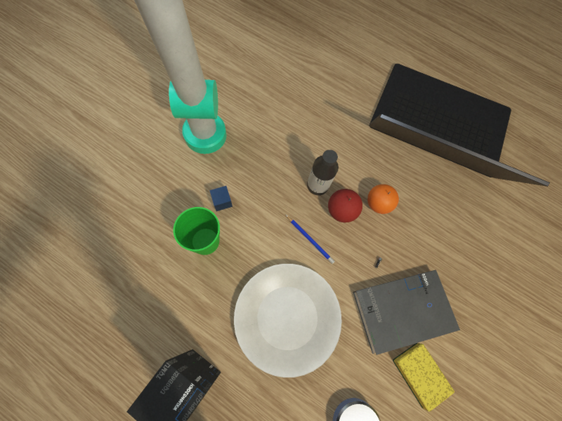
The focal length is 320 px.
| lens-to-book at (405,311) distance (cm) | 65 |
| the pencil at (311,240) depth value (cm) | 71 |
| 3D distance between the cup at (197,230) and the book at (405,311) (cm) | 47 |
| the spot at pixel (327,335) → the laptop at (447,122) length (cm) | 62 |
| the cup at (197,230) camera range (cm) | 70 |
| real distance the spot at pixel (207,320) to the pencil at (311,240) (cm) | 27 |
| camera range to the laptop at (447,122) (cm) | 83 |
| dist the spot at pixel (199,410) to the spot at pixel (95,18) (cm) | 101 |
